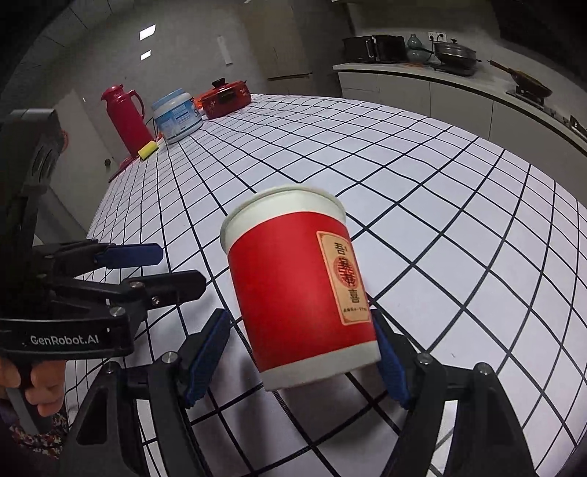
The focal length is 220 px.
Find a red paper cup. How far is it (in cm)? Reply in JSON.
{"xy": [300, 294], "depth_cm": 7.4}
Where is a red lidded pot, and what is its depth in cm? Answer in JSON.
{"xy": [226, 99], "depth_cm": 54.1}
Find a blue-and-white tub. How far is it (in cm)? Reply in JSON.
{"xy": [178, 116], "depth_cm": 50.6}
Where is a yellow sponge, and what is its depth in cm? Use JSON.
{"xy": [147, 149], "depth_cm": 58.9}
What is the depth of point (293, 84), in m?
1.717
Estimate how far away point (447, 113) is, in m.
0.932
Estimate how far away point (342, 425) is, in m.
0.083
